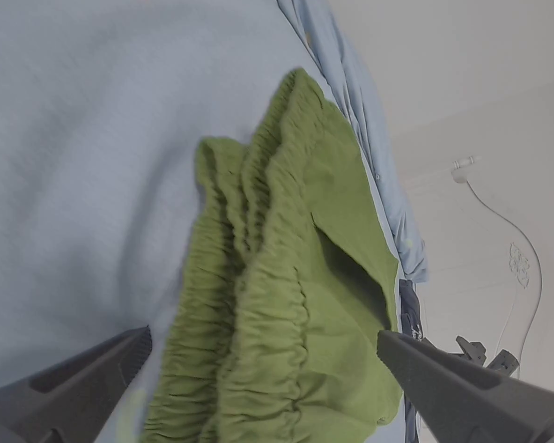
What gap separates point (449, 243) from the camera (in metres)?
1.15

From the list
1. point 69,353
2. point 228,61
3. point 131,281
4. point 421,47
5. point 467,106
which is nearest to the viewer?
point 69,353

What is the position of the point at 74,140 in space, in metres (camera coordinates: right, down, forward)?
(-0.069, -0.028, 0.064)

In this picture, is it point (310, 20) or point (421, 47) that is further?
point (421, 47)

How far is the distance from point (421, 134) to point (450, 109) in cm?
31.6

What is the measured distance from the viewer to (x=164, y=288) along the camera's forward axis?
0.08 meters

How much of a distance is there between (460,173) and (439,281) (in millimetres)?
699

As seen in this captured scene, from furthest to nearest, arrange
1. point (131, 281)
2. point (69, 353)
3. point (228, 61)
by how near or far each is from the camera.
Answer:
1. point (228, 61)
2. point (131, 281)
3. point (69, 353)

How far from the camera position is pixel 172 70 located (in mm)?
111

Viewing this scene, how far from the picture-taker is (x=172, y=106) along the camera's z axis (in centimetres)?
10.7

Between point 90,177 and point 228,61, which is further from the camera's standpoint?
point 228,61

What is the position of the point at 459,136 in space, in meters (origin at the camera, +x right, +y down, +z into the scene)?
(1.289, -0.579, 1.428)

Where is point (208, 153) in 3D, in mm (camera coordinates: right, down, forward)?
(-33, -32, 111)

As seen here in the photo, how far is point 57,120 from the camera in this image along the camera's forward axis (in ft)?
0.19

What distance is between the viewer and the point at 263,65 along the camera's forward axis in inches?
8.70

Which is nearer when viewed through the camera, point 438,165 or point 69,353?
point 69,353

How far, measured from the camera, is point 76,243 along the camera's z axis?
0.06 meters

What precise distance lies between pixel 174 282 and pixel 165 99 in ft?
0.29

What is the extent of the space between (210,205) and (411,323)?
2.138ft

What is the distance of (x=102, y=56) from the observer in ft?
0.25

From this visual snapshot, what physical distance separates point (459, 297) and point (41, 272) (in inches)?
54.48

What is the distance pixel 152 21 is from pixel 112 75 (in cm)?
6.0

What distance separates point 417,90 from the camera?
1476 mm
